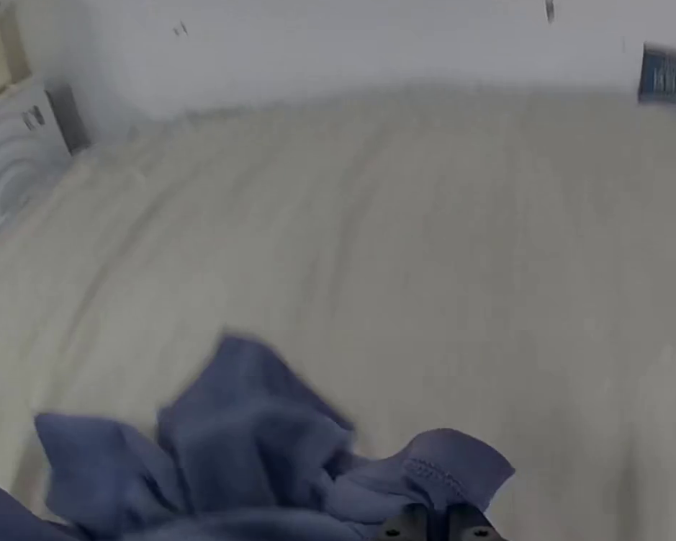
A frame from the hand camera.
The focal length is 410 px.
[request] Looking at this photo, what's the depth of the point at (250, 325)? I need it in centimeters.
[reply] It's roughly 31.3 cm from the lens.
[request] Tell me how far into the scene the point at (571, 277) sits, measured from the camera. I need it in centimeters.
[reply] I'd estimate 27.2 cm.
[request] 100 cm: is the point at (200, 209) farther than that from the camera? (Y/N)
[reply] N
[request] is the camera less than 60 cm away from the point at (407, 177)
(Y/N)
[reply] Y
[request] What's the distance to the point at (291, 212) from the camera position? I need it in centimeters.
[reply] Roughly 44.0 cm.
